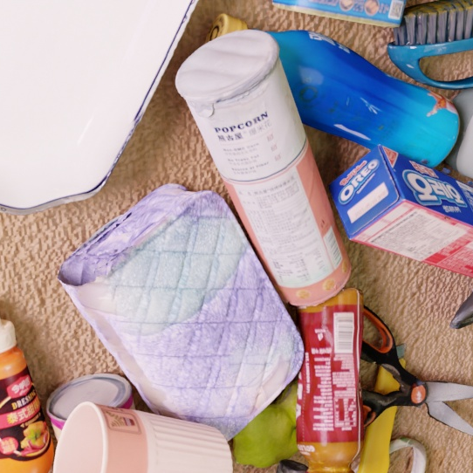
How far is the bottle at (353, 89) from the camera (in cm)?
61.1
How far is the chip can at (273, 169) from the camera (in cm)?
59.3
